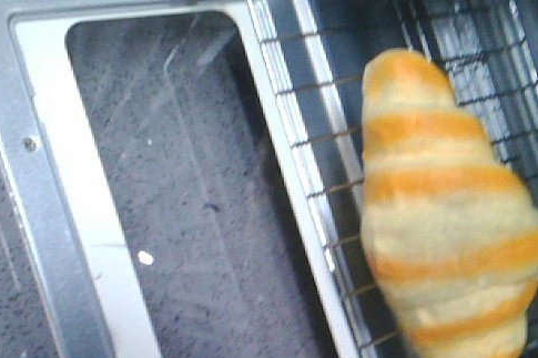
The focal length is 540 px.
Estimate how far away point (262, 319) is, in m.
0.30
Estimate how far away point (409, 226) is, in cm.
21.6
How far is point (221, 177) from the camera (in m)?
0.30
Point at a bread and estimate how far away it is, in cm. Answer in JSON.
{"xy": [460, 246], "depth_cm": 21.1}
